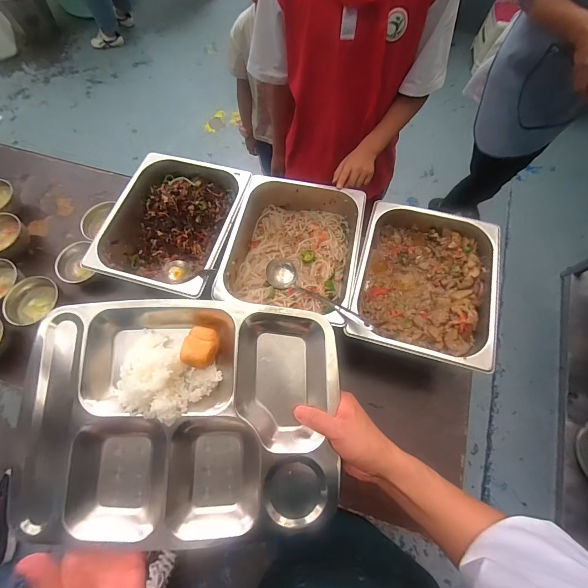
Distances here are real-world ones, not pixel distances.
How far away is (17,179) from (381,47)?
1.053 m

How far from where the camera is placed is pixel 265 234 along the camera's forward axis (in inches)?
31.16

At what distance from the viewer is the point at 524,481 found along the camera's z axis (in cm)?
121.4

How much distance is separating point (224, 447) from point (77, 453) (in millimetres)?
157

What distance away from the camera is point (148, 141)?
200.2cm

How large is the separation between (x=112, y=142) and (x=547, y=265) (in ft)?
8.231

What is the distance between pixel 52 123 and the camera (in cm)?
208.9

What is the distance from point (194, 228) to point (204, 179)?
12.1cm

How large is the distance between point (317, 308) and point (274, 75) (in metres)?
0.561

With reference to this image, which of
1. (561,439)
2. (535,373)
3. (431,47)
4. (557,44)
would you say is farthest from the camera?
(535,373)

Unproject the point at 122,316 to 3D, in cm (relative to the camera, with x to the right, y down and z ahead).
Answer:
(-20.9, 2.7, 39.6)

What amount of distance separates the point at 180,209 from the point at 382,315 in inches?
20.49

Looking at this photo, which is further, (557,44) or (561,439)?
(561,439)

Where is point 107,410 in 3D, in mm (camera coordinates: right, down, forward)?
(-209, 130, 364)

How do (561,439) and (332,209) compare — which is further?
(561,439)

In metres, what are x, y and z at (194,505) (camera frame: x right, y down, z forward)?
(-0.113, 0.240, 0.371)

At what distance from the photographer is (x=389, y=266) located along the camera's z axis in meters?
0.715

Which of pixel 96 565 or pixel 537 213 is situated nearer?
pixel 96 565

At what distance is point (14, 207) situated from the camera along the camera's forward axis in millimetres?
866

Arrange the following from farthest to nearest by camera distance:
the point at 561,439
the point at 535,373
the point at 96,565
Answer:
1. the point at 535,373
2. the point at 561,439
3. the point at 96,565

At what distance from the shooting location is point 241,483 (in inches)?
14.77

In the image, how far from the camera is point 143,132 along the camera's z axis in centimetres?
202.6

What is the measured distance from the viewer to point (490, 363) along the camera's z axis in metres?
0.566
